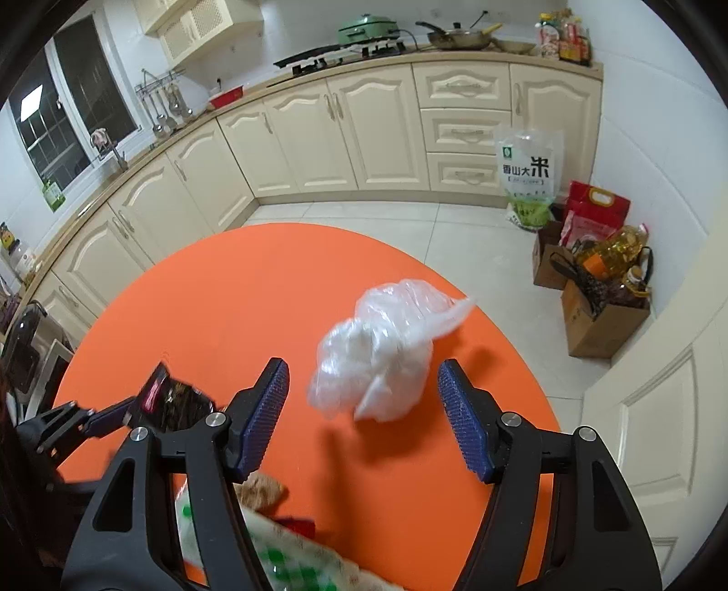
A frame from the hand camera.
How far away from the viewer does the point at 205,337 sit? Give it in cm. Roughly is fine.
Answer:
19 cm
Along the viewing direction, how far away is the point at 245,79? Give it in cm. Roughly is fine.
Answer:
152 cm
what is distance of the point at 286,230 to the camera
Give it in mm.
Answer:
257 mm
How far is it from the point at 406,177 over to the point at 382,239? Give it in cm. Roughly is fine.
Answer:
36 cm
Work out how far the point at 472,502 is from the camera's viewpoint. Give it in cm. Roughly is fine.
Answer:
9 cm
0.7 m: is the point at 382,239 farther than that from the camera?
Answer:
yes
